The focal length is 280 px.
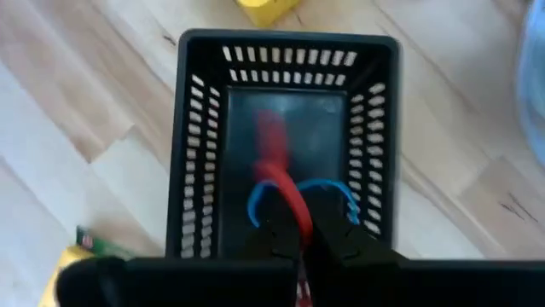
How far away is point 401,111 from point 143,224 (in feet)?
0.643

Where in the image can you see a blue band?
[341,186]

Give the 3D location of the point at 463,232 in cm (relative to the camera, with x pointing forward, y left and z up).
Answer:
(18.6, -13.0, -5.4)

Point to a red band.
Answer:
[274,146]

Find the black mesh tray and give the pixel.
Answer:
[191,146]

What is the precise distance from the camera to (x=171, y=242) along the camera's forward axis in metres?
0.138

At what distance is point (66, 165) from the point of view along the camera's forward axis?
0.196m

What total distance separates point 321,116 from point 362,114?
30 mm

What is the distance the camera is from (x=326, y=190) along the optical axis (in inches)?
7.35

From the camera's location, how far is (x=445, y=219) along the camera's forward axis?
0.187m

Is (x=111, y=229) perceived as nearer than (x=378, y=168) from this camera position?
No

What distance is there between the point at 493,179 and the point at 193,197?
0.198 metres

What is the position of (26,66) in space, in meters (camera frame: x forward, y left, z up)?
(0.201, 0.180, 0.064)

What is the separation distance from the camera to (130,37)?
20.0 cm

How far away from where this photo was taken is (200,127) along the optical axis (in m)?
0.159

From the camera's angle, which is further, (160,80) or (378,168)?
(160,80)

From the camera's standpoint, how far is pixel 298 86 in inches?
7.37

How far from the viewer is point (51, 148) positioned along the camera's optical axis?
0.647ft

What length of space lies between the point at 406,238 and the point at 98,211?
215 millimetres
